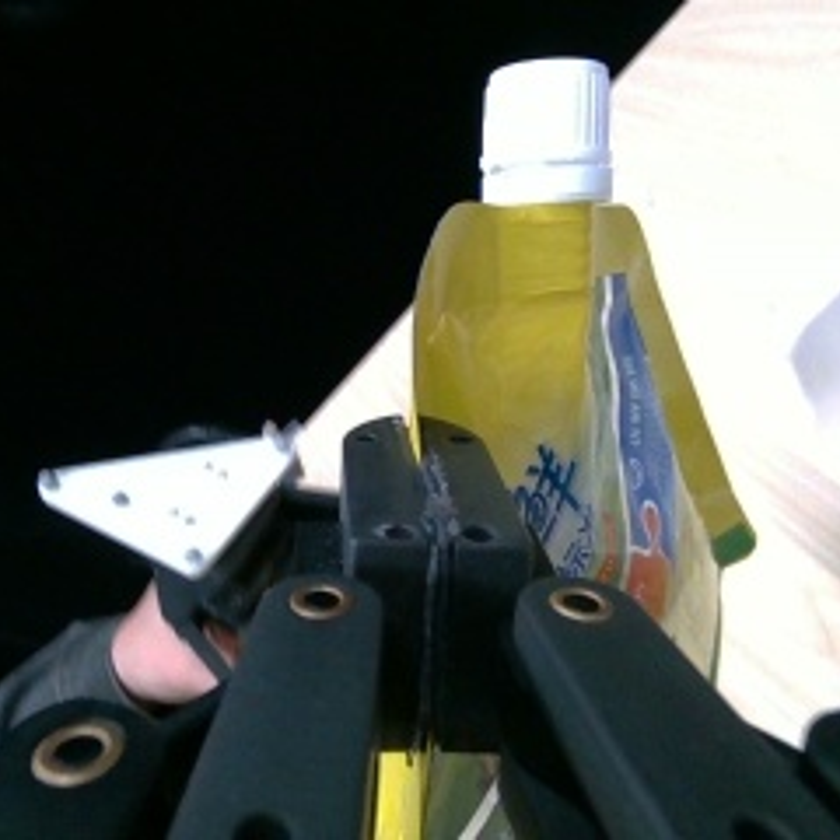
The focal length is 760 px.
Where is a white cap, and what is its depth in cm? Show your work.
Pixel: (547, 159)
Edge pixels: (542, 60), (547, 200)
Apparent span = √((547 − 542)² + (200 − 60)²) = 140 px
Physical span ≈ 2.4 cm
Distance from the camera = focal length × physical span / apparent span = 760 × 2.4 / 140 = 13.0 cm
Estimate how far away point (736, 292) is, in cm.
38.2
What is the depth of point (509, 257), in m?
0.14
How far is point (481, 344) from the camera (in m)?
0.14
